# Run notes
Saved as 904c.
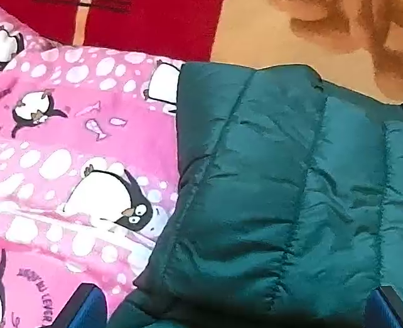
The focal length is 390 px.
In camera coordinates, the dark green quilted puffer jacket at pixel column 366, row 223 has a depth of 0.182 m.
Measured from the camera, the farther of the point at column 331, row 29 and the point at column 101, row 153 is the point at column 331, row 29.
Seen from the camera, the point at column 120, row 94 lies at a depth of 0.303 m.
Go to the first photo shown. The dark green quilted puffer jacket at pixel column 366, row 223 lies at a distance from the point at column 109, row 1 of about 0.308 m.
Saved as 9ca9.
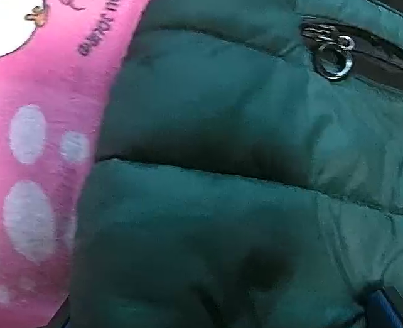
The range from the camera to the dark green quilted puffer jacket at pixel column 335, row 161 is 0.107 m.
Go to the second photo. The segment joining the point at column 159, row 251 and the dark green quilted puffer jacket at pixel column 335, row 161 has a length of 0.056 m.
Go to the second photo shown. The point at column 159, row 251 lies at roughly 0.087 m from the camera.
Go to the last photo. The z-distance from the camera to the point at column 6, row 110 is 0.110 m.
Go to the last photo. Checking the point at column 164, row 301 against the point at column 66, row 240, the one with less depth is the point at column 164, row 301.
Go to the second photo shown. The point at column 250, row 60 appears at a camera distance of 0.109 m.
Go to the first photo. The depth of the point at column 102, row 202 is 0.223 m.
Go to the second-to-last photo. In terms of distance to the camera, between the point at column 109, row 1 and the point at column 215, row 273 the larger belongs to the point at column 109, row 1.
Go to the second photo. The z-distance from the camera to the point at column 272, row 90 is 0.108 m.
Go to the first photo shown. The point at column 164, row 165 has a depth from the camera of 0.258 m.
